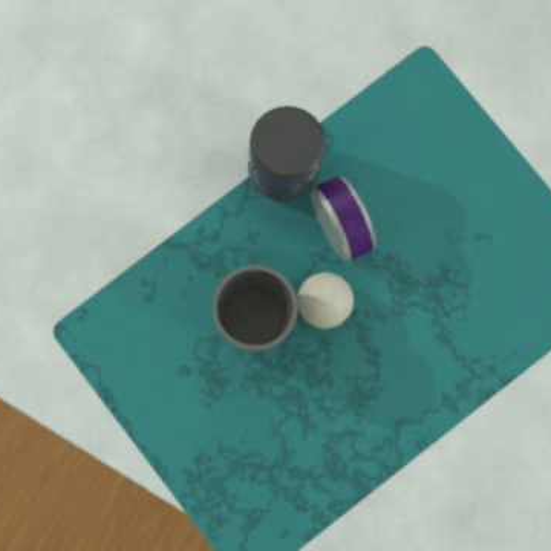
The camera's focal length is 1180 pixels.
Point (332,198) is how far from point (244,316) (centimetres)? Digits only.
15.9
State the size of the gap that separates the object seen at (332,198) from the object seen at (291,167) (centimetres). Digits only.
0.6
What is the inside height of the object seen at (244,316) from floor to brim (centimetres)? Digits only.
9.7
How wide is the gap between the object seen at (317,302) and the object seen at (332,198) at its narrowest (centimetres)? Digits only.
1.7
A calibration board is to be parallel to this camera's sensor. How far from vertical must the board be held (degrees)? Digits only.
81
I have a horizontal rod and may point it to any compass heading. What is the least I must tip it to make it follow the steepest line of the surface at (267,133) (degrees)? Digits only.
0
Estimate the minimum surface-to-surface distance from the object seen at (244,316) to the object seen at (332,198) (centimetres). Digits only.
7.0
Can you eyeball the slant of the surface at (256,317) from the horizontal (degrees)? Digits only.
0
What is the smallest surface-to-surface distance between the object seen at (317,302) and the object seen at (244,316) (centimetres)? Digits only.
1.1
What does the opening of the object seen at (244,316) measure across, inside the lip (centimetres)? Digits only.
7.3
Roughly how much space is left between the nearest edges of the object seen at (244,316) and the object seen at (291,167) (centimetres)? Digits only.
8.7
